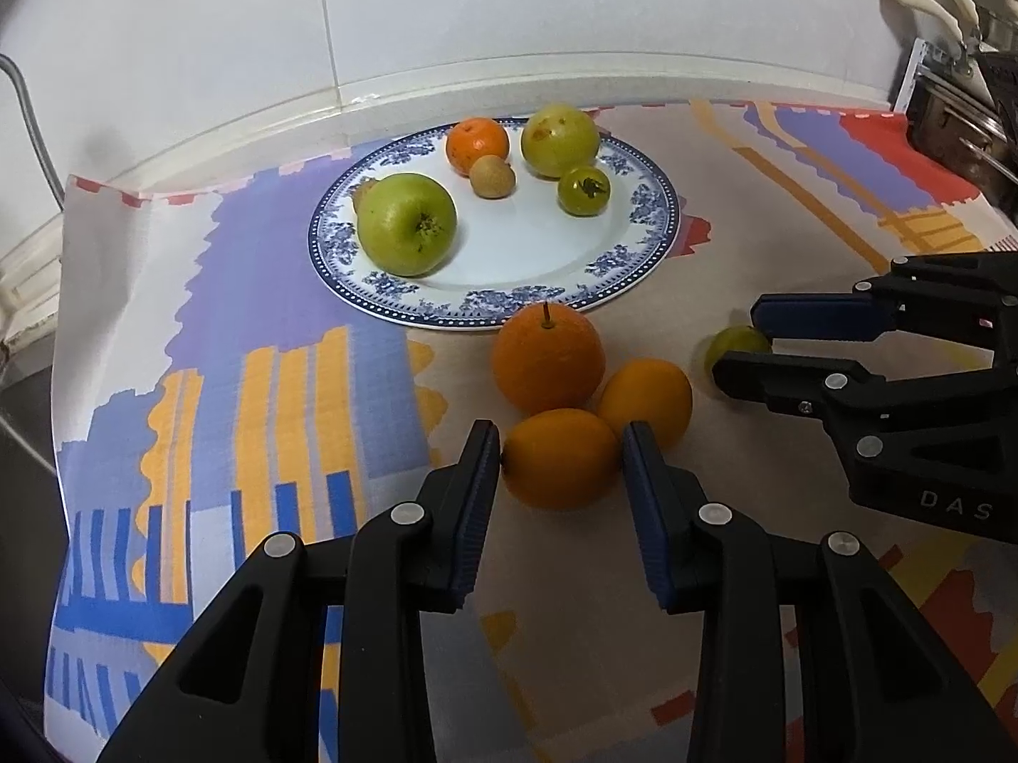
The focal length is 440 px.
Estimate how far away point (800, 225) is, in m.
0.262
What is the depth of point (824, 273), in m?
0.228
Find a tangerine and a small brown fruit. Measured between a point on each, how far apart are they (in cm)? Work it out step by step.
Tangerine: pixel (477, 145), depth ≈ 25.6 cm
Small brown fruit: pixel (492, 176), depth ≈ 24.5 cm
Difference in the image plane ≈ 2.8 cm
Depth difference = 25.6 − 24.5 = 1.1 cm
Distance = √(difference in the image plane² + depth difference²) = √(2.8² + 1.1²) = 3.0 cm
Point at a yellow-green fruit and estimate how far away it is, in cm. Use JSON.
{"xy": [559, 139], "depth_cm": 24.7}
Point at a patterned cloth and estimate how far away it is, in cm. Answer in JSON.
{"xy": [281, 378], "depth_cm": 16.6}
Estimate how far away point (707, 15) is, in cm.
32.4
